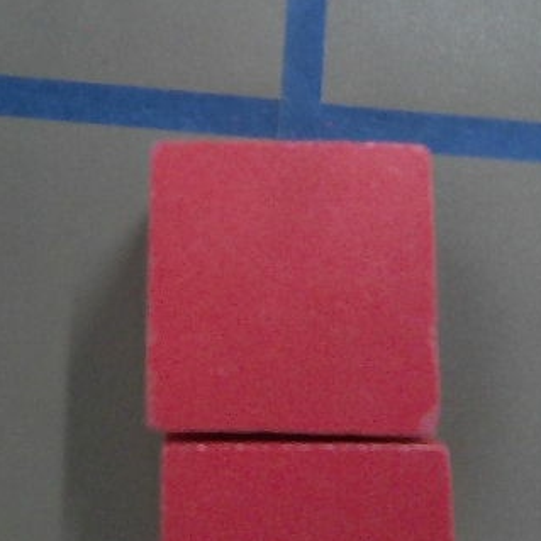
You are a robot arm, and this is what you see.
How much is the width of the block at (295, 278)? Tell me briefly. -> Maybe 5.2 centimeters.
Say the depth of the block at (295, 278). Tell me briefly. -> Approximately 14.2 centimeters.
